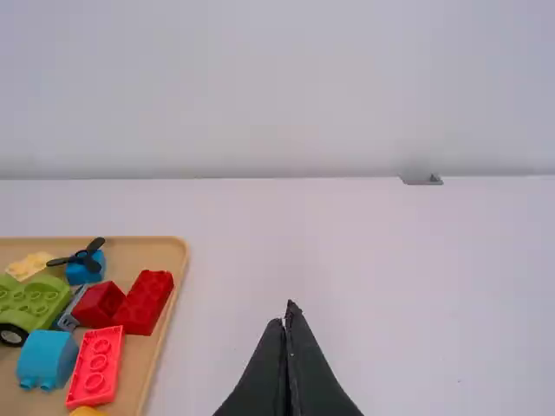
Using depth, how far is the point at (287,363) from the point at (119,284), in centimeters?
33.6 centimeters

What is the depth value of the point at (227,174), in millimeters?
592 millimeters

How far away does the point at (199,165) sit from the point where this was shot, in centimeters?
58.0 centimeters

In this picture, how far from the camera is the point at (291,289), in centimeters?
35.8 centimeters

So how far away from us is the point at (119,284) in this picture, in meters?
0.355 meters

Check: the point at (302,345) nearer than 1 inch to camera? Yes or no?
No

